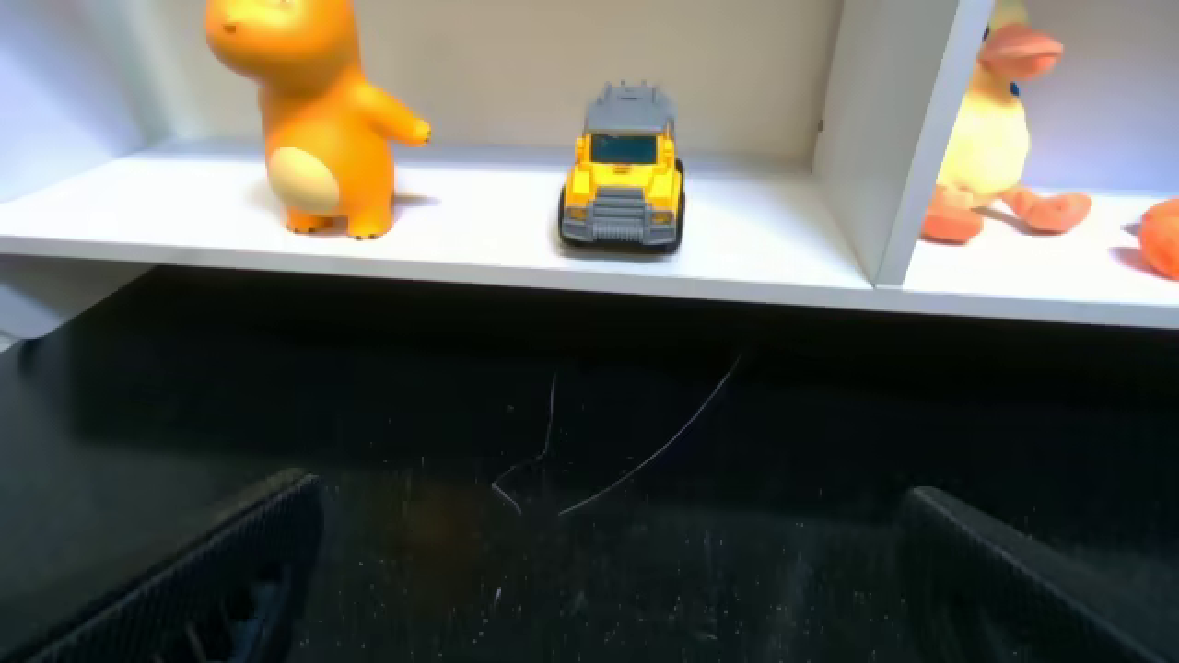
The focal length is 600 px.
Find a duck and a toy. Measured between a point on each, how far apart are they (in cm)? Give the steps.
Duck: pixel (988, 148), depth ~ 31.4 cm
Toy: pixel (619, 205), depth ~ 28.6 cm
Gap across the image ~ 20.1 cm
Depth gap = 31.4 - 28.6 = 2.8 cm
Distance = sqrt(gap across the image**2 + depth gap**2) = sqrt(20.1**2 + 2.8**2) = 20.3 cm
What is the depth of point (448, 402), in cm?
35.3
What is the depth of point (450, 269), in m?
0.310
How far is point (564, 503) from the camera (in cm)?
28.9
